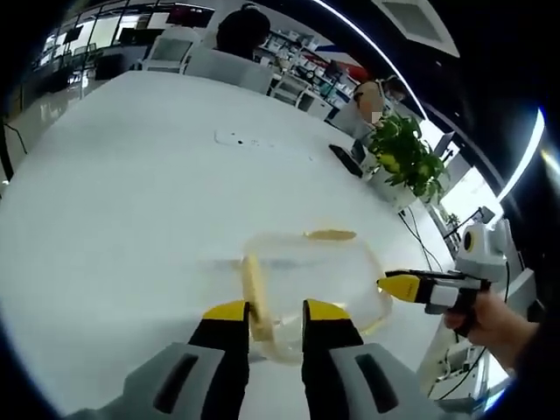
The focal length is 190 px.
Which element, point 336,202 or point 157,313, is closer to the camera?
point 157,313

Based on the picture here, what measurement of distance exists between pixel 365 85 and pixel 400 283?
1.635 metres

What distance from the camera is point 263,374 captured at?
128 mm

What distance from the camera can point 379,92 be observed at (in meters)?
1.051

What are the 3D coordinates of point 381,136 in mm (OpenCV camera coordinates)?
(396, -305, 566)

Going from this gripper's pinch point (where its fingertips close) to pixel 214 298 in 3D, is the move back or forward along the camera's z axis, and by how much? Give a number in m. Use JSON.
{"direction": "forward", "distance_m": 0.035}

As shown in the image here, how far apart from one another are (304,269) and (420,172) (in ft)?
1.843

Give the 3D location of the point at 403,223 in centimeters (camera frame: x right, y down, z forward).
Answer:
(48.3, 2.4, 58.3)

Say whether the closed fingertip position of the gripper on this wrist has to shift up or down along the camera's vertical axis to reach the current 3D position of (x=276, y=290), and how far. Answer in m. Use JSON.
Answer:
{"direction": "down", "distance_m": 0.032}

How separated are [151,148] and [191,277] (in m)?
0.218

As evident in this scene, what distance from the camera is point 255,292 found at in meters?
0.110

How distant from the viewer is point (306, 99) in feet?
8.906

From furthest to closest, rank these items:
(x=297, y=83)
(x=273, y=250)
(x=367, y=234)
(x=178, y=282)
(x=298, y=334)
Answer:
(x=297, y=83) → (x=367, y=234) → (x=273, y=250) → (x=298, y=334) → (x=178, y=282)

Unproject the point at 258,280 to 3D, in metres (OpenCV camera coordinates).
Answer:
(-0.012, 0.042, 0.118)

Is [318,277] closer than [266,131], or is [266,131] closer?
[318,277]

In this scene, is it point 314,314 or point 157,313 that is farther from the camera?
point 157,313

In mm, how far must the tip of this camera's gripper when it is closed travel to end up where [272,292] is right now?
75

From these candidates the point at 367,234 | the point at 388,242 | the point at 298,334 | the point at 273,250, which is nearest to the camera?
the point at 298,334

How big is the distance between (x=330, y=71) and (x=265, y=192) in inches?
181.79

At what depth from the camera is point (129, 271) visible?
0.418 ft

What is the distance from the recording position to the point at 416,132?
475 mm

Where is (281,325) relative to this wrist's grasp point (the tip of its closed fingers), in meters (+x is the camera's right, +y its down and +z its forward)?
(0.007, 0.063, 0.047)

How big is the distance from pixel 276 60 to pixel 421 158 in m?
4.635

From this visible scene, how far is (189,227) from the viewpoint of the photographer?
0.632 ft

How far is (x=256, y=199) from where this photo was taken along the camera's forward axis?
273 mm

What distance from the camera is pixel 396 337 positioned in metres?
0.226

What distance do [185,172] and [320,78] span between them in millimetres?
4782
